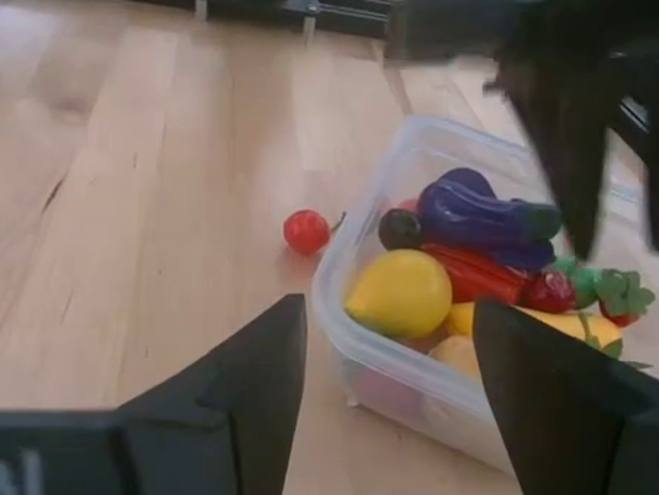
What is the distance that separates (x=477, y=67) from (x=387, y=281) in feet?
1.312

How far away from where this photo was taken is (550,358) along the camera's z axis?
7.3 centimetres

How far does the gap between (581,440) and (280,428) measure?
52mm

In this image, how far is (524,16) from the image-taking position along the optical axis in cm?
14.6

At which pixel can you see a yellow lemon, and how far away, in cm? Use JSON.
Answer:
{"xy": [399, 293], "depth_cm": 21.6}

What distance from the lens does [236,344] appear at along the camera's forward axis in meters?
0.076

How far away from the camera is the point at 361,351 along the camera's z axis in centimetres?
16.1

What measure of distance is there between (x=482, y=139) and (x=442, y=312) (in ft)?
0.354

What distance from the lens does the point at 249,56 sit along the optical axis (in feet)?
1.409

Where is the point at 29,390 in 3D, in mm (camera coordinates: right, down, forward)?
(-121, 58, 191)

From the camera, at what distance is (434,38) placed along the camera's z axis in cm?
14.5

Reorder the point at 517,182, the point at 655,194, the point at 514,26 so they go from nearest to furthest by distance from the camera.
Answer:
the point at 514,26 → the point at 655,194 → the point at 517,182

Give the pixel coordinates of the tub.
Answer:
(389, 331)

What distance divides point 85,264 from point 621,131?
0.492m

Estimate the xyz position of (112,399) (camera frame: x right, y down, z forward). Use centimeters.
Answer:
(-8.9, 6.3, 19.5)

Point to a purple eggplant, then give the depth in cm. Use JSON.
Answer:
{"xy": [476, 207], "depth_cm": 24.2}

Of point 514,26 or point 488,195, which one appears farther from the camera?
point 488,195

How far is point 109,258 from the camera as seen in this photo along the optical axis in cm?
24.4

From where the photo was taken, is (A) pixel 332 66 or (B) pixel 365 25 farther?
(B) pixel 365 25

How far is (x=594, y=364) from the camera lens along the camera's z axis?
7.0 cm
